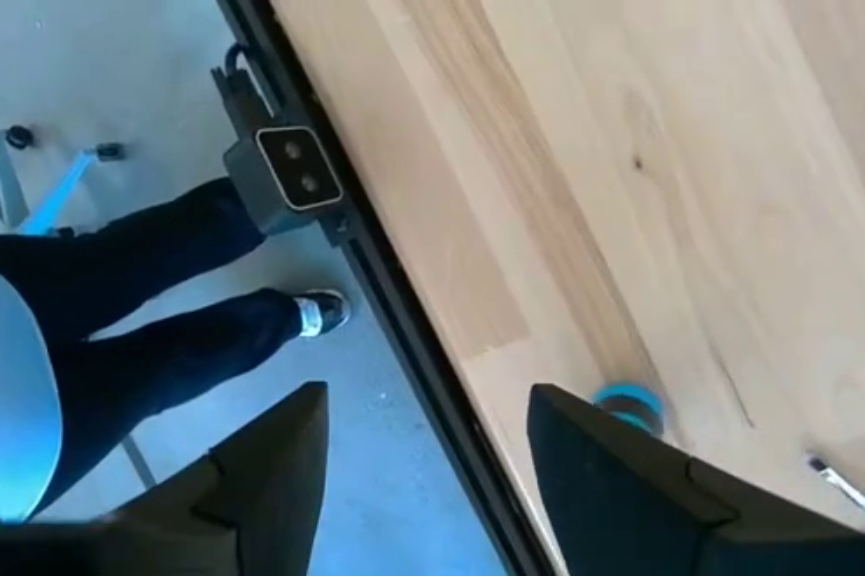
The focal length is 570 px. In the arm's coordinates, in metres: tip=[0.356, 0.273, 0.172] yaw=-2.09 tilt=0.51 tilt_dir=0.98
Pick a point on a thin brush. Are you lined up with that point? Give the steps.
Thin brush: pixel (851, 491)
Spot straight below the gripper: (598, 242)
Offset right in the image ≈ 0.114 m
Offset up in the image ≈ -0.095 m
Image right, in the arm's axes = (cos(yaw), sin(yaw)) = (cos(-2.09), sin(-2.09)) = (-0.496, -0.868)
Image up, in the arm's axes = (-sin(yaw), cos(yaw)) = (0.868, -0.496)
Move = offset right · image right + offset up · image up = 0.114 · (-0.496, -0.868) + (-0.095) · (0.868, -0.496) = (-0.139, -0.052) m
New position = tip + move = (0.356, 0.273) + (-0.139, -0.052) = (0.217, 0.221) m
Length of the move = √((-0.139)² + (-0.052)²) = 0.148 m
Lined up (within 0.02 m)? 0.148 ≥ 0.02, so no
